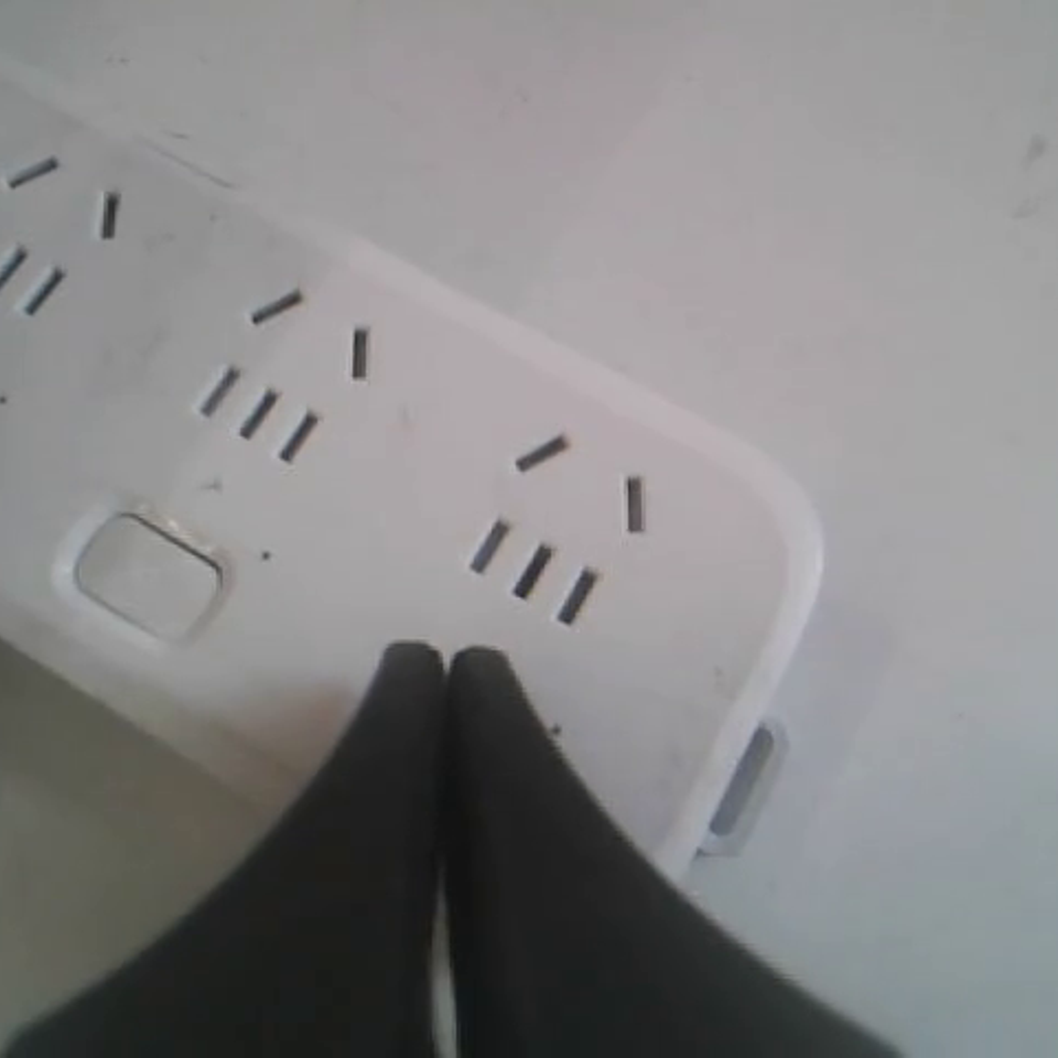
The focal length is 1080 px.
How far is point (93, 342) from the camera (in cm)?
13.2
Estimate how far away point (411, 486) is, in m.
0.13
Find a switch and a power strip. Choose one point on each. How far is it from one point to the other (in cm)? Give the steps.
Switch: at (135, 571), depth ~ 12.4 cm
Power strip: at (179, 435), depth ~ 12.9 cm
Offset across the image ~ 1.6 cm
Depth offset = 12.9 - 12.4 = 0.5 cm
Distance = sqrt(offset across the image**2 + depth offset**2) = sqrt(1.6**2 + 0.5**2) = 1.7 cm
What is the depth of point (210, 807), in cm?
14.5
